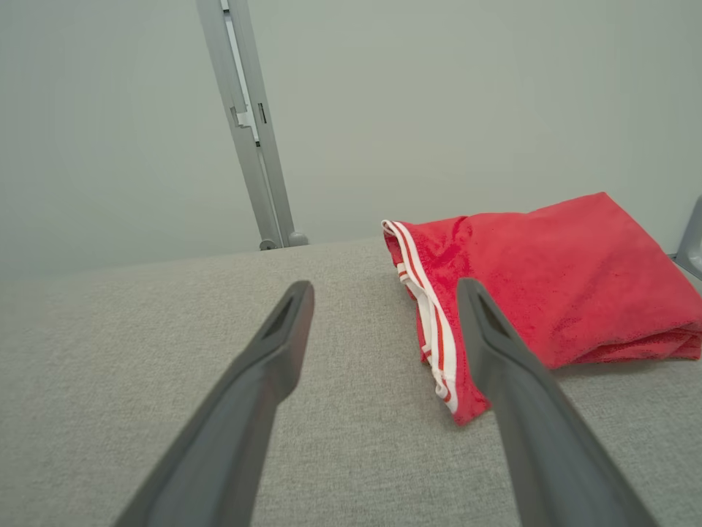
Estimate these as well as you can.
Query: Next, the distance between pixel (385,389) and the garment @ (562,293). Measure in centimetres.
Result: 13.5
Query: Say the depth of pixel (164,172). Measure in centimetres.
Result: 71.2
